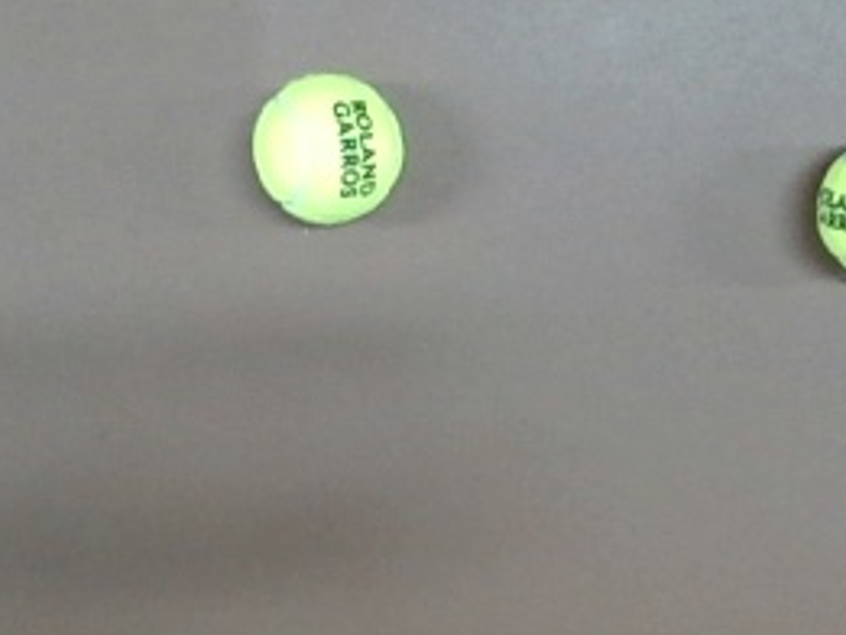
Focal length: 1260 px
Measured side to side, is the yellow-green tennis ball @ [325, 144] larger than 10cm? (Y/N) N
